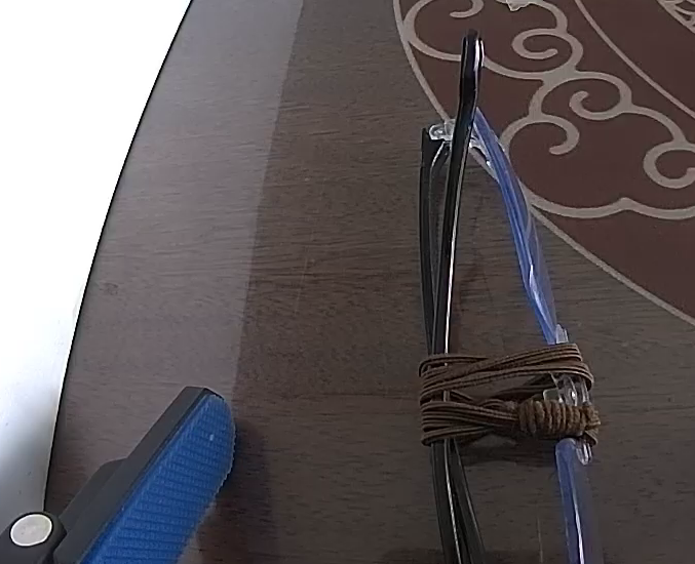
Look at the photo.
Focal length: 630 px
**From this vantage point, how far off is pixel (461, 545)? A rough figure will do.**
4 in

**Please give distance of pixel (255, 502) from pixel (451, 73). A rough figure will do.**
4 in

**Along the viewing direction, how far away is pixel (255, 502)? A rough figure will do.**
4 in

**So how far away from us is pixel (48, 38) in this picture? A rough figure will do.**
5 in

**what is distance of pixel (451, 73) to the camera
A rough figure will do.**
6 in

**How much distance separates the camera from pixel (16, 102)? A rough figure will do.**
5 in

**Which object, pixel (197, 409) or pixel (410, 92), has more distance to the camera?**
pixel (410, 92)

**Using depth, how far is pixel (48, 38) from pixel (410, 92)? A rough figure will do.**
4 in

